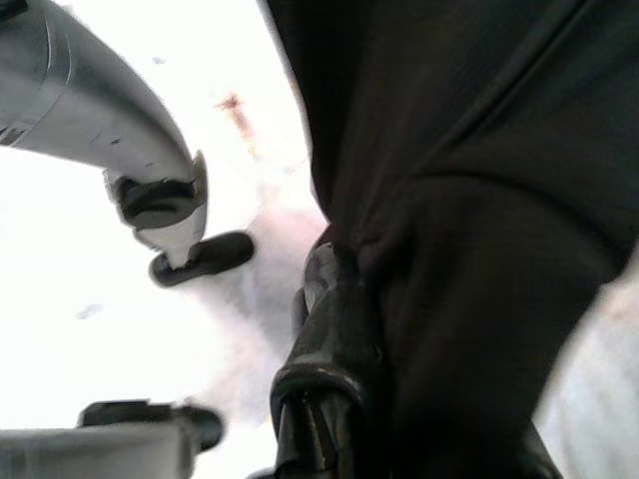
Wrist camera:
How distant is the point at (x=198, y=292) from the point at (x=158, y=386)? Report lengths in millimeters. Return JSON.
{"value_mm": 168}
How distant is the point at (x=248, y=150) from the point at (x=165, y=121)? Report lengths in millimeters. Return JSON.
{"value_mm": 492}
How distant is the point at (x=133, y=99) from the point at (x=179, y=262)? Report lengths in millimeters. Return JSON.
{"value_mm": 395}
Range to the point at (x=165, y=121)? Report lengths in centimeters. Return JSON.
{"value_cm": 34.6}
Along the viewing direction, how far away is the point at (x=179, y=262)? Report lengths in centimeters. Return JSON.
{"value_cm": 65.3}
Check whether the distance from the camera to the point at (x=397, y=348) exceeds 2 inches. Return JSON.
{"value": true}
